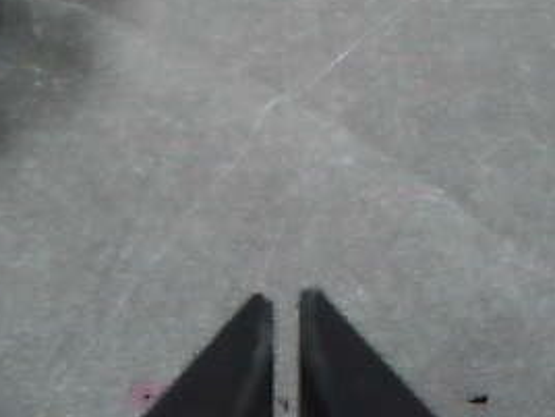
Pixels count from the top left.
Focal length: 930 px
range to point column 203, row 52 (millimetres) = 389
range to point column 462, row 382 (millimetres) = 259
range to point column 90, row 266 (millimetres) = 294
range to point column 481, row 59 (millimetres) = 382
